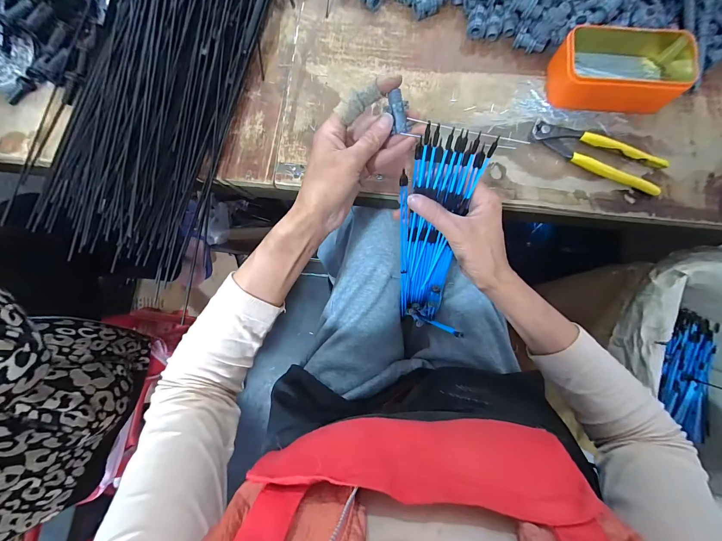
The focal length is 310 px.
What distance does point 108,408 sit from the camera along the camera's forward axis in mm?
518

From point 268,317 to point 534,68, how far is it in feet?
1.499

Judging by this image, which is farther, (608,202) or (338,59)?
(338,59)

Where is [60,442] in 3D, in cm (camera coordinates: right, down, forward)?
(-44.4, 25.4, 45.2)

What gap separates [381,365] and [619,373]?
270mm

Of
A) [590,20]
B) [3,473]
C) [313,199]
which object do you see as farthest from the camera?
[3,473]

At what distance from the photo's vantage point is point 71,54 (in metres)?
0.384

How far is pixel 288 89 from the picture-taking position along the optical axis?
39.5 cm

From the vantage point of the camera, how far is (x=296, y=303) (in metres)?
1.039

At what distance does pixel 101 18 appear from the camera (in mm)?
387

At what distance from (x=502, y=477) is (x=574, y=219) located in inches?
35.31

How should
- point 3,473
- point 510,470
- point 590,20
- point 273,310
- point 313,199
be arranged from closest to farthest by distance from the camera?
point 510,470, point 313,199, point 273,310, point 590,20, point 3,473

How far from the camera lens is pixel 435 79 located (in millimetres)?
395

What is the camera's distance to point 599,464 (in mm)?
313

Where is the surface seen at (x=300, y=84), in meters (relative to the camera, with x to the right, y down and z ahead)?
(-0.079, -0.241, 0.396)

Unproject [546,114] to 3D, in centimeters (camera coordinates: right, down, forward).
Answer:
(23.2, -19.5, 38.3)

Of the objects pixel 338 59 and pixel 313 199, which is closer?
pixel 313 199

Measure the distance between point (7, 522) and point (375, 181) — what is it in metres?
0.671

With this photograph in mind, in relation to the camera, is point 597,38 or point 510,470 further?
point 597,38

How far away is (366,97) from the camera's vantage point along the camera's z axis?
0.278 meters

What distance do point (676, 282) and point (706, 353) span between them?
14.77 inches

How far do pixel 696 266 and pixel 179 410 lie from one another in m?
0.602

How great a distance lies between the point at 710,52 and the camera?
0.373 m
